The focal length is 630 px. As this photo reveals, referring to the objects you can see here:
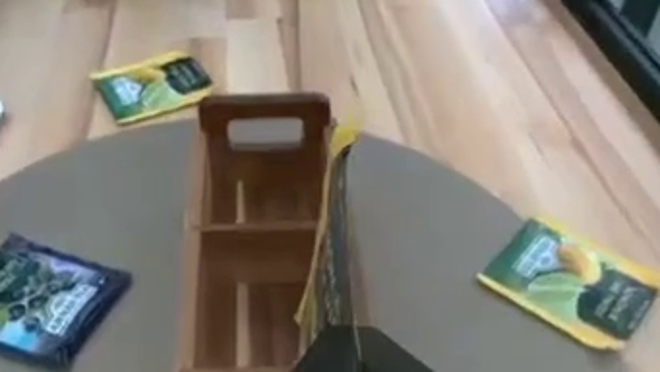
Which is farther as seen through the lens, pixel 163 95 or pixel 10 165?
pixel 163 95

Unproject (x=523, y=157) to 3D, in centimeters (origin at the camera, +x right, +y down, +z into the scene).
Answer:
(12.3, -1.7, 41.3)

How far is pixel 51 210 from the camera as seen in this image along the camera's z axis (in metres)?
0.355

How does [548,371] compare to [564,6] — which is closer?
[548,371]

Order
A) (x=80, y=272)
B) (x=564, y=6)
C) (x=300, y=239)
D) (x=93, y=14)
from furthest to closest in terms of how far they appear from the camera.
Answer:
(x=564, y=6), (x=93, y=14), (x=80, y=272), (x=300, y=239)

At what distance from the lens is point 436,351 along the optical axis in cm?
29.9

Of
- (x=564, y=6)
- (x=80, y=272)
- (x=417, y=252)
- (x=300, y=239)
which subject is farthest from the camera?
(x=564, y=6)

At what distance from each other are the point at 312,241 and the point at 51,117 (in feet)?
0.758

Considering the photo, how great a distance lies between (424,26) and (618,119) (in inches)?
6.70

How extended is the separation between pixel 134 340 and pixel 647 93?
385 millimetres

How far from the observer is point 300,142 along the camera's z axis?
355 millimetres

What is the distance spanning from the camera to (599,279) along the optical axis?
330mm

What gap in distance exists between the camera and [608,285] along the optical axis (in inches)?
12.93

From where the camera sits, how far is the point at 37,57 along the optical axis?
18.68 inches

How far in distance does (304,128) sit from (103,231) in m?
0.126

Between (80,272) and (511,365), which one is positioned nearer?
(511,365)

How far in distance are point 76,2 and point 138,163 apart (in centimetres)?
23.1

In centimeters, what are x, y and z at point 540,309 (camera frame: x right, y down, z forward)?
(10.6, 6.2, 31.8)

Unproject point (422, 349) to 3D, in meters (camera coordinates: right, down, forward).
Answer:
(0.044, 0.079, 0.299)

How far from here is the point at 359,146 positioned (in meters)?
0.412

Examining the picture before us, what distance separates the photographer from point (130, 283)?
0.318 metres

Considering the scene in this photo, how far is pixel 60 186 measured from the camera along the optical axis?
0.369 metres

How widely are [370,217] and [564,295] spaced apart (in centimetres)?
11.1
